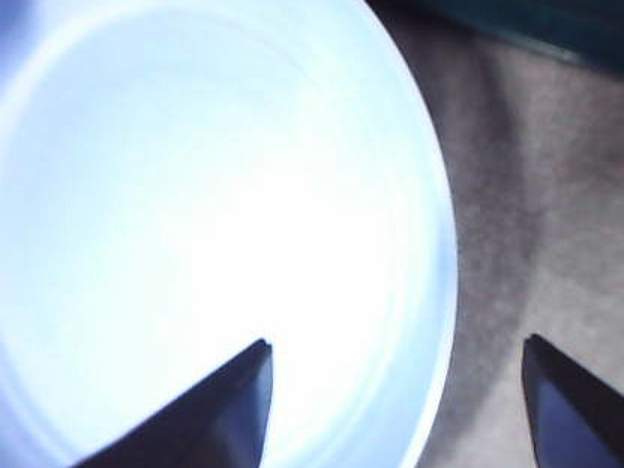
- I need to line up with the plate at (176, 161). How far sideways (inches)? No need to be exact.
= left by 3
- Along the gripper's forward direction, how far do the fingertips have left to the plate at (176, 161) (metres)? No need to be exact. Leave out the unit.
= 0.10
